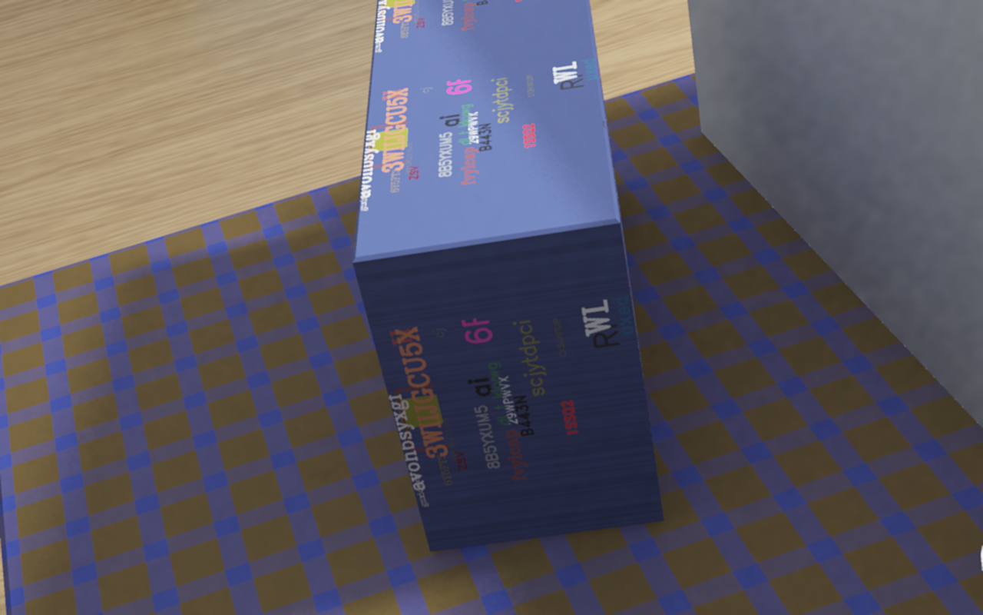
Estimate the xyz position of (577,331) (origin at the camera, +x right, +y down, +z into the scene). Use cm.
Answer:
(1.9, 0.5, 36.5)

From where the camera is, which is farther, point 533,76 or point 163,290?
point 163,290

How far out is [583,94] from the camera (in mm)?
392

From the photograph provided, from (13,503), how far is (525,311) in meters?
0.172

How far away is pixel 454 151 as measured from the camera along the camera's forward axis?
381 millimetres

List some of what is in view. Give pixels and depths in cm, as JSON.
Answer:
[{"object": "box", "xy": [501, 273], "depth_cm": 35.5}]

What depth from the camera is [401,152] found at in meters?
0.385

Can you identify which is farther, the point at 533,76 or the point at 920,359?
the point at 920,359

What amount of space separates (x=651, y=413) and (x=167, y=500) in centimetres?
13.2

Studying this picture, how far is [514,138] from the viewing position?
0.381m

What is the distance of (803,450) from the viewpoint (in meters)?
0.412

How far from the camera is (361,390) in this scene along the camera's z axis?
18.19 inches

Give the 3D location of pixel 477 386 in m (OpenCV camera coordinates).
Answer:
(-0.003, 0.018, 0.374)

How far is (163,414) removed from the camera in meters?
0.468

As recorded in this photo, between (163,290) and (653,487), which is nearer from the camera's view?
(653,487)

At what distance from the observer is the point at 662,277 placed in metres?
0.481

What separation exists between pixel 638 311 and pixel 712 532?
9.2 cm

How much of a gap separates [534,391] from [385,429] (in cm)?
8.3
